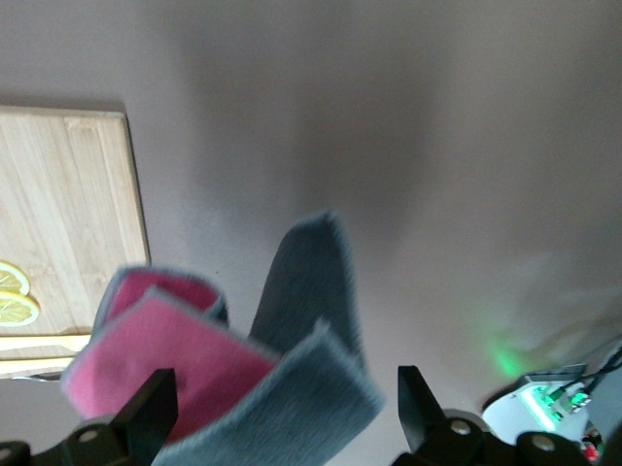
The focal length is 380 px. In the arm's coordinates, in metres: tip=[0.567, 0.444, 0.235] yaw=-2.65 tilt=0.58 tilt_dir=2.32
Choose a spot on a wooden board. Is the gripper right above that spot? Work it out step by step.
Wooden board: pixel (70, 204)
Spot straight below the gripper: (288, 371)
Offset right in the picture ~ -0.164 m
Offset up in the picture ~ -0.030 m, after correcting for the viewing angle (in raw pixels, the point is above the landing spot)
Picture right, in the arm's axes = (cos(yaw), sin(yaw)) = (cos(-2.65), sin(-2.65)) = (-0.882, -0.472)
Picture up, in the arm's axes = (-sin(yaw), cos(yaw)) = (0.472, -0.882)
Move = offset right * picture right + offset up * picture up = -0.164 * (-0.882, -0.472) + (-0.030) * (0.472, -0.882) = (0.130, 0.104) m
Goal = tip + move = (0.567, 0.444) + (0.130, 0.104) = (0.697, 0.548) m
Distance to move = sqrt(0.130**2 + 0.104**2) = 0.166 m
Lined up (within 0.02 m)? 0.166 >= 0.02, so no
